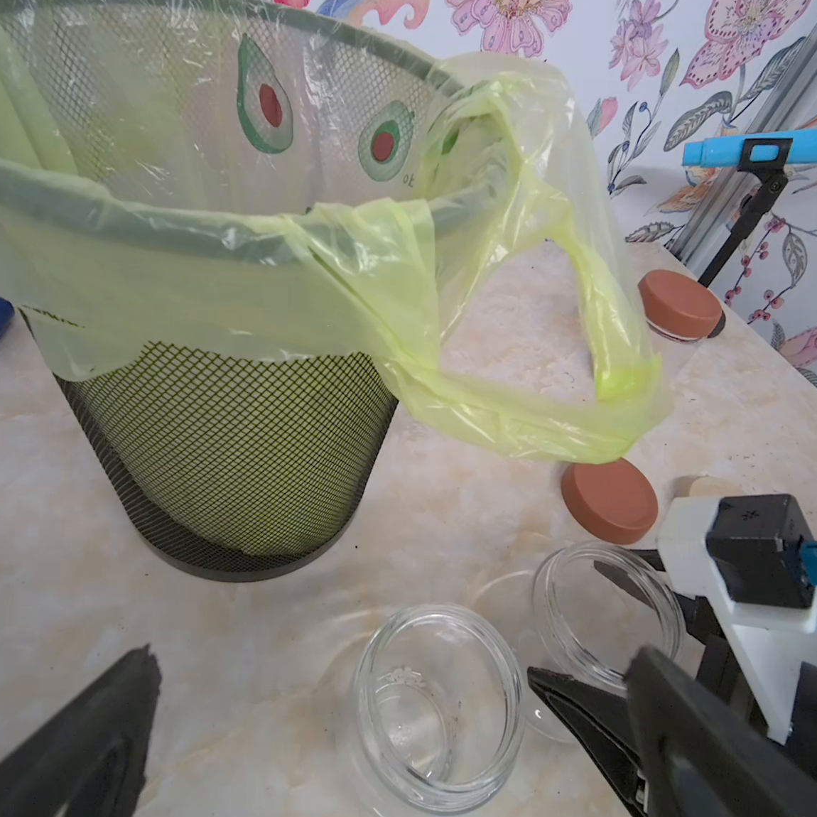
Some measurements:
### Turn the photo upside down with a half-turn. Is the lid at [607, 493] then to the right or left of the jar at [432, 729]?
left

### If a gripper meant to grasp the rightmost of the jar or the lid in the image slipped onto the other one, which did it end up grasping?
the jar

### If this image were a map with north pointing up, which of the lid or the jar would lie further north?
the lid

